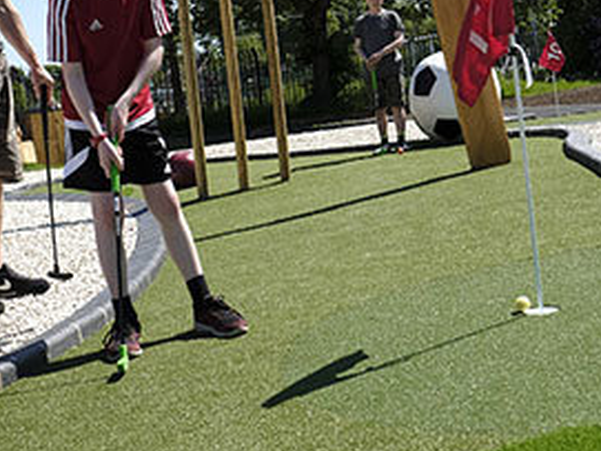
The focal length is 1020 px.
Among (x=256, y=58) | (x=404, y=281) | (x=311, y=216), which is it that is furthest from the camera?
(x=256, y=58)

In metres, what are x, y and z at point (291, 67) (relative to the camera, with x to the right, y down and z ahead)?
(-0.25, -4.57, 29.61)

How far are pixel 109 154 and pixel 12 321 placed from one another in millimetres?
1469

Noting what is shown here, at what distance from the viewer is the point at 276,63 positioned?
9.96 m

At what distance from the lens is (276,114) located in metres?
10.3

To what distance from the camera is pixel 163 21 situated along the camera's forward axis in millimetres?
4387

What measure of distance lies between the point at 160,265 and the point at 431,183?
115 inches

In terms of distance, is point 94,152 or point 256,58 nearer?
point 94,152

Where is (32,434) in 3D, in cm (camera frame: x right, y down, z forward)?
(-86, 67, 351)

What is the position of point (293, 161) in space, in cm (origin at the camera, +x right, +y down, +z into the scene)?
(-8, -81, 1293)

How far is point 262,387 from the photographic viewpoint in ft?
11.7

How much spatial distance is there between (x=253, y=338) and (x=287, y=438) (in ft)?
4.15

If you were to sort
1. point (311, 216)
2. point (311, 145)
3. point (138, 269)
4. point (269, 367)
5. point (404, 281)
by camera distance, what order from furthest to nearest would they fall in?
point (311, 145), point (311, 216), point (138, 269), point (404, 281), point (269, 367)

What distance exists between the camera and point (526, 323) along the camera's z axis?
3.85 metres

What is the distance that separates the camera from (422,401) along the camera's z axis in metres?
3.13

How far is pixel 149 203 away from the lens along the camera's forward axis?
14.6 ft

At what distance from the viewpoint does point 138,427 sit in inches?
132

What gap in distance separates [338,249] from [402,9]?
23.2 meters

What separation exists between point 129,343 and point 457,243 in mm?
2137

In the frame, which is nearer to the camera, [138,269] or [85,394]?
[85,394]

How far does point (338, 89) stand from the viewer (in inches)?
1106

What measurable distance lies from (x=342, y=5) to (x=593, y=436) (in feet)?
134

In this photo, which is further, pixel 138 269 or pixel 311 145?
pixel 311 145
